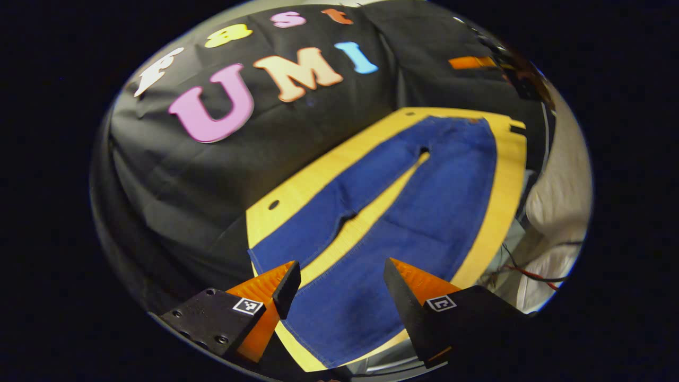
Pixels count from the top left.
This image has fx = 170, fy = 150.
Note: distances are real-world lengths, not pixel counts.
how far is it the spot at pixel (290, 208) to the spot at pixel (460, 265)
A rough figure will do. Don't use digits. fifty centimetres
Is the camera more than 40 centimetres away from the spot at pixel (460, 265)? no
Say the depth of the jeans @ (424, 212). A rough figure will do. Don't use digits. thirty centimetres
Say the depth of the table @ (297, 185). A rough figure will do. Don't use digits. sixty-four centimetres
